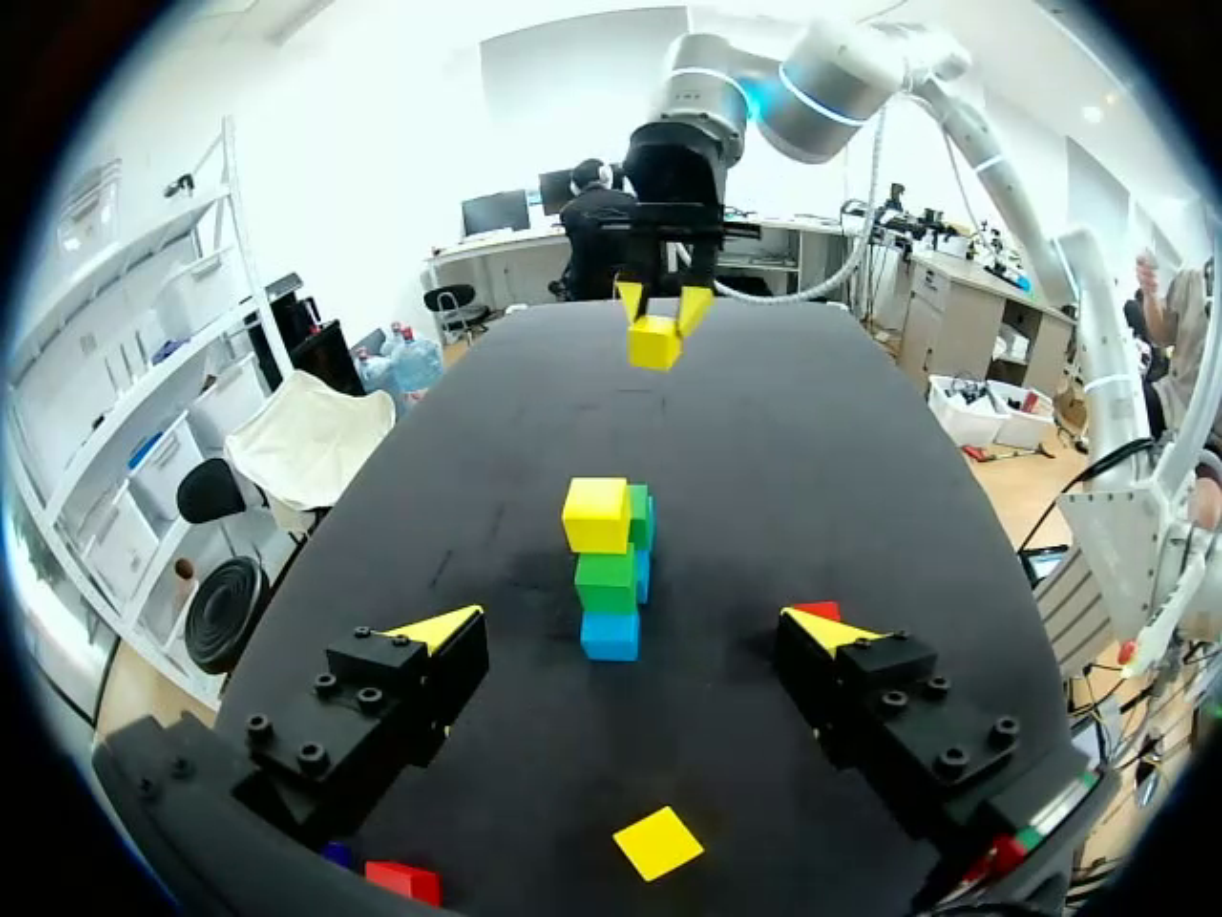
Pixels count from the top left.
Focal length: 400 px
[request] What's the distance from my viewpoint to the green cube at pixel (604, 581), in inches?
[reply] 8.1 in.
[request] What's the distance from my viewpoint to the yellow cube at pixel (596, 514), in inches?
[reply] 8.0 in.
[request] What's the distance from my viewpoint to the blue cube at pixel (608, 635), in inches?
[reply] 8.3 in.
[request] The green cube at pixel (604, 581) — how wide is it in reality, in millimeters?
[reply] 31 mm.
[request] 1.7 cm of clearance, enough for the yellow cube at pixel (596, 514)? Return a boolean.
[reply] False
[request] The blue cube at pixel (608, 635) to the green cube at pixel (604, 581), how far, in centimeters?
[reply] 3.3 cm.
